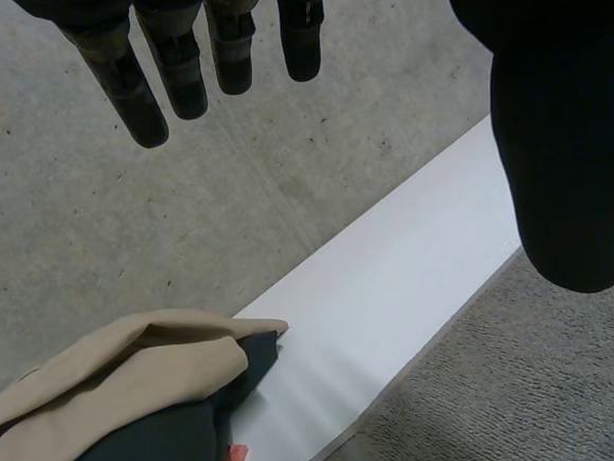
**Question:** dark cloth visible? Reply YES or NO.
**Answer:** YES.

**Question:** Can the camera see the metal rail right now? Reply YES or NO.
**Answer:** NO.

